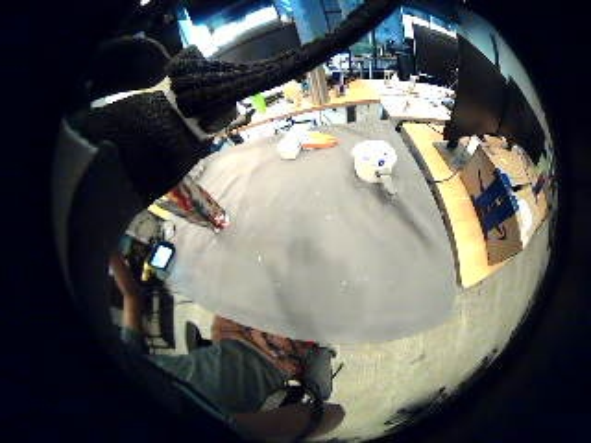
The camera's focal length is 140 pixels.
[request] Verify: point (272,155) has smaller depth from the camera than point (372,311).
[reply] no
[request] What's the depth to point (222,257)?
[reply] The image puts point (222,257) at a depth of 412mm.
[request] Work out how far point (292,329) is from the camera's viewpoint.
[reply] The range from the camera to point (292,329) is 268mm.
[request] Estimate the camera's range to point (292,144).
[reply] Looking through the camera, point (292,144) is about 545mm away.
